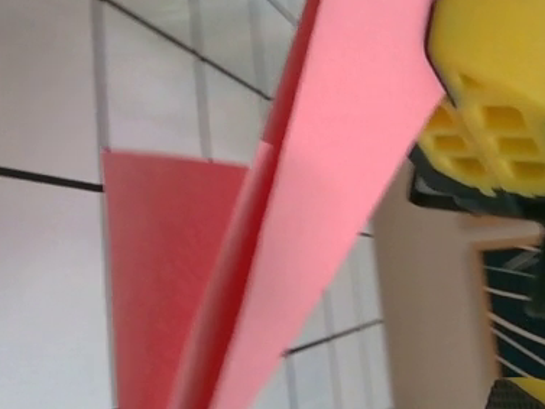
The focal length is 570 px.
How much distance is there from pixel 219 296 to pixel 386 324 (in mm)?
637

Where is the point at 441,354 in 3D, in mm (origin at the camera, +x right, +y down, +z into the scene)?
(207, 186, 739)

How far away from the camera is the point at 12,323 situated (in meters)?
0.201

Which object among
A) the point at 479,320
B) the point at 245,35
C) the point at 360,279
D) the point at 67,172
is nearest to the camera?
the point at 67,172

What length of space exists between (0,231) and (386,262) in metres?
0.622

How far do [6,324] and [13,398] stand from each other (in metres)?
0.026

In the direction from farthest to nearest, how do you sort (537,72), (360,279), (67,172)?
(360,279), (67,172), (537,72)

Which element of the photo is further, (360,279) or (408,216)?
(408,216)

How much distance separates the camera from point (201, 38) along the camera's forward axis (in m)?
0.376

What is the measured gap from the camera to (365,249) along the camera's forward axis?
0.676 meters

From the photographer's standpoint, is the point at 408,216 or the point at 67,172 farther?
the point at 408,216

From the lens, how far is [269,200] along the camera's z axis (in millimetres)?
113

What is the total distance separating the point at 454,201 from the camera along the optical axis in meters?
0.217

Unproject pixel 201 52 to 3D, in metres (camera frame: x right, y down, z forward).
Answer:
(-0.047, -0.100, 0.373)

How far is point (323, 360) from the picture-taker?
0.494 metres

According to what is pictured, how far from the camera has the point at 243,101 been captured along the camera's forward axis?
1.390ft

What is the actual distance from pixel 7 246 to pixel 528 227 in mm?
653

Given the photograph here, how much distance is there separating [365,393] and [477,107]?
49.5cm

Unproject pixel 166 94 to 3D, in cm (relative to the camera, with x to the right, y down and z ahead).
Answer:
(-6.1, -6.3, 32.4)

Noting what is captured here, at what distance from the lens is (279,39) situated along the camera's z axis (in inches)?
20.33

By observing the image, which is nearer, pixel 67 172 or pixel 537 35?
pixel 537 35

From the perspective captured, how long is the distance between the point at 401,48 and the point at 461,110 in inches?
1.15

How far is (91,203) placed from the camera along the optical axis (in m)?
0.250
